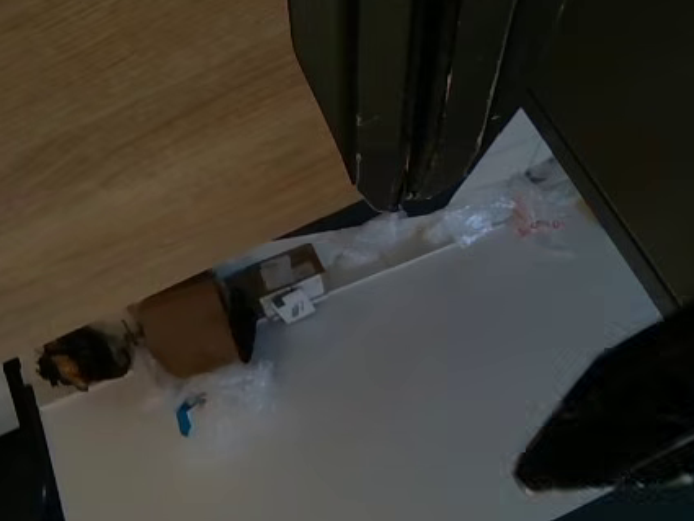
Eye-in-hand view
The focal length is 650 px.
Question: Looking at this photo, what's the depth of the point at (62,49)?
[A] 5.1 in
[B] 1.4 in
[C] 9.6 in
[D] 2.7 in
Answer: [C]

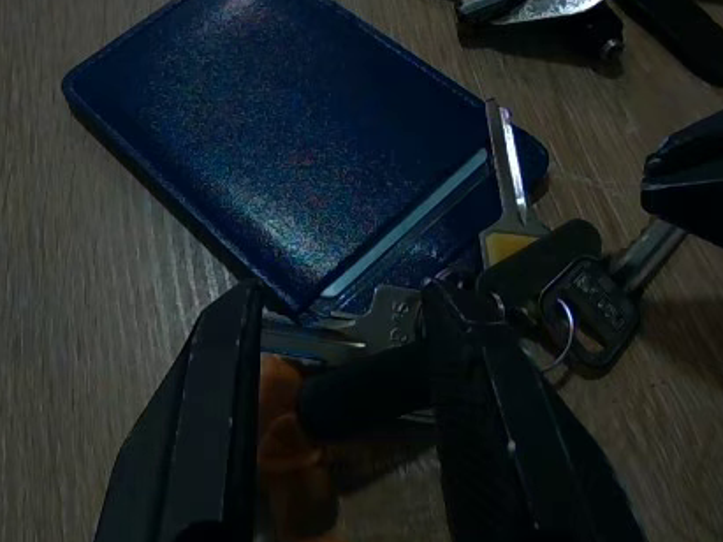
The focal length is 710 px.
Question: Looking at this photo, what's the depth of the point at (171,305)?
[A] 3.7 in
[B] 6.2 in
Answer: [B]

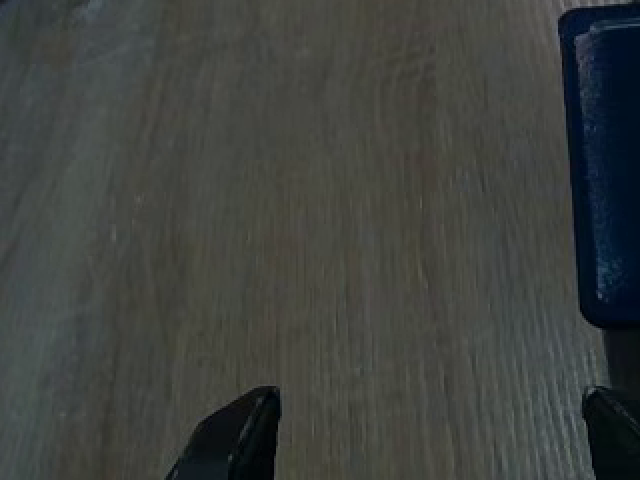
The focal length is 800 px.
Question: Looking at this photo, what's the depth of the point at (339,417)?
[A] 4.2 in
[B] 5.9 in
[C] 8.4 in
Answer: [C]

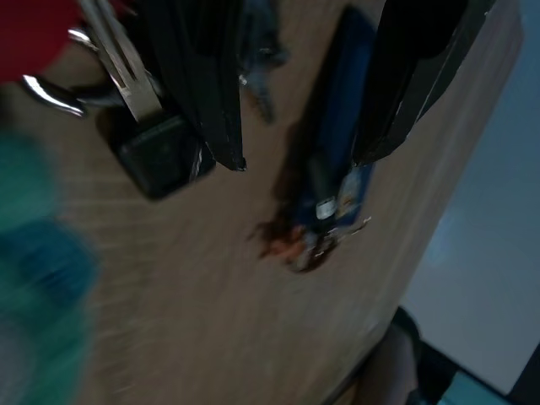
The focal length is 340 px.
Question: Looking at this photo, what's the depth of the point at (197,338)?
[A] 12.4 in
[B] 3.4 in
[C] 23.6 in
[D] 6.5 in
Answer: [D]

